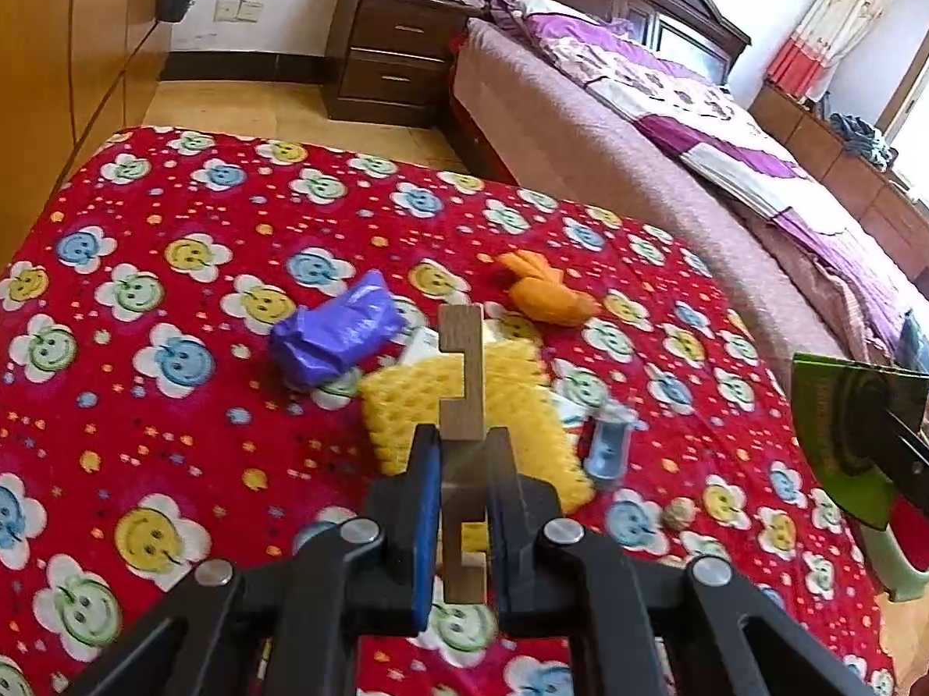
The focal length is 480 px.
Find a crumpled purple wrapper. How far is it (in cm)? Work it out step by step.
Location: (338, 335)
Opposite edges: (321, 305), (352, 365)
Apparent size = √((352 − 321)² + (365 − 305)²) = 68 px
Actual size ≈ 3.2 cm
Distance = focal length × actual size / apparent size = 480 × 3.2 / 68 = 22.6 cm
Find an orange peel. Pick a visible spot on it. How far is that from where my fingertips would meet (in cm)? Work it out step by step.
Where the fingertips would meet: pixel (467, 441), depth ≈ 13.1 cm
Orange peel: pixel (549, 289), depth ≈ 28.3 cm
Ahead = object depth − fingertip depth = 28.3 − 13.1 = 15.2 cm
Right of the fingertips ≈ 4.8 cm
Down from the fingertips ≈ -5.1 cm
Total distance = √(ahead² + right² + down²) = √(15.2² + 4.8² + (-5.1)²) = 16.7 cm
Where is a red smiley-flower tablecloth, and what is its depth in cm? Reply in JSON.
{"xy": [123, 394], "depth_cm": 17.0}
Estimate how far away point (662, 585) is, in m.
0.066
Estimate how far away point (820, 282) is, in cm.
76.9
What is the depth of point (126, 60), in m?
0.761
